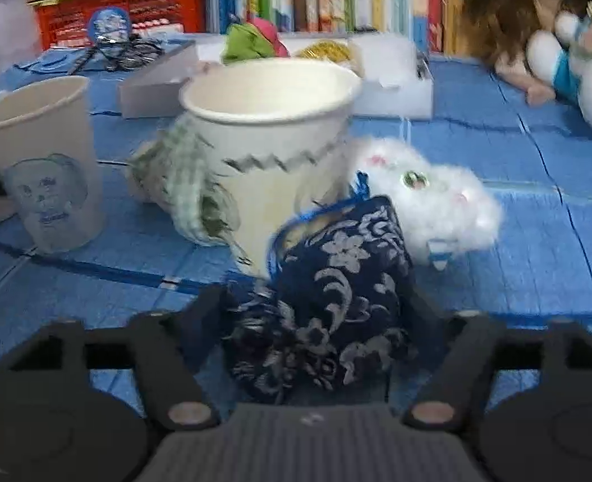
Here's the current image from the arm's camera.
I'm trying to figure out if the white furry toy at (425, 194) or the navy floral pouch at (335, 307) is closer to the camera. Which?

The navy floral pouch

Roughly how much farther back than the white paper cup at (268, 149) is the green checked cloth at (184, 183) in mm?

54mm

So how far away from us is the surface at (570, 109) in this picture in mm?

349mm

Determine whether the surface at (463, 385) is positioned at a distance of less than 40mm from the camera. Write 1 for yes and 0 for no.

0

